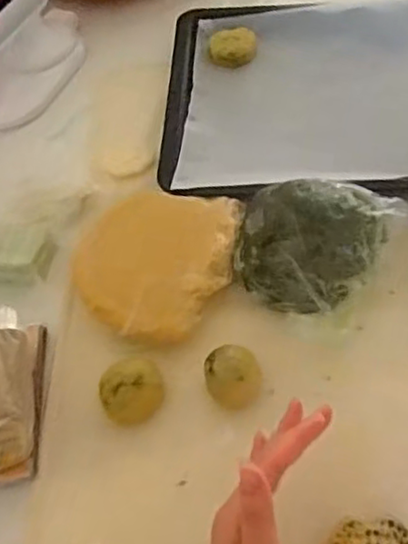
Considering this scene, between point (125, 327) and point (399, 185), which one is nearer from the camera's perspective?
point (125, 327)

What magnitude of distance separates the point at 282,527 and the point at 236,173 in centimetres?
33.6

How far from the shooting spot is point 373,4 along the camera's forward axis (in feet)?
2.636

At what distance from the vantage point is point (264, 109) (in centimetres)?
74.1

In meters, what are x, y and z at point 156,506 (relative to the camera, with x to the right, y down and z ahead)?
(-0.035, 0.175, 0.525)

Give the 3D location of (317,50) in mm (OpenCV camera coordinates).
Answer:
(142, -278, 791)

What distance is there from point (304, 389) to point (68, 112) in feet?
1.435

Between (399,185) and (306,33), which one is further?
(306,33)

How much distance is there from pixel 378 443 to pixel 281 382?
0.301 ft

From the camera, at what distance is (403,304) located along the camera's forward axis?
0.584m

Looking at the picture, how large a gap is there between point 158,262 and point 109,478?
0.599ft

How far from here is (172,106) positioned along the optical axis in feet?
2.389

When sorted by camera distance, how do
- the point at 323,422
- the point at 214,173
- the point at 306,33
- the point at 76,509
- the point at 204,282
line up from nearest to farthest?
the point at 323,422 → the point at 76,509 → the point at 204,282 → the point at 214,173 → the point at 306,33

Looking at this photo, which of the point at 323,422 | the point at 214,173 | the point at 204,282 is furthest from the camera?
the point at 214,173

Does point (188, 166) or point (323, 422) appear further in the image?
point (188, 166)

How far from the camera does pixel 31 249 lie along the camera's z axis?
643mm

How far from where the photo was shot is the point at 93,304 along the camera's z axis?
1.943 ft

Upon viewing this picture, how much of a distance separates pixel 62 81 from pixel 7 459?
0.472m

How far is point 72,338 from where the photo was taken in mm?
616

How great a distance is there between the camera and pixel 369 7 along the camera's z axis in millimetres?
803

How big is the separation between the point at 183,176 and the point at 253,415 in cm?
25.0

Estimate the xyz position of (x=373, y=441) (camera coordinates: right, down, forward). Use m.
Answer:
(0.136, 0.133, 0.537)

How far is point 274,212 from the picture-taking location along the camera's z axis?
1.932ft
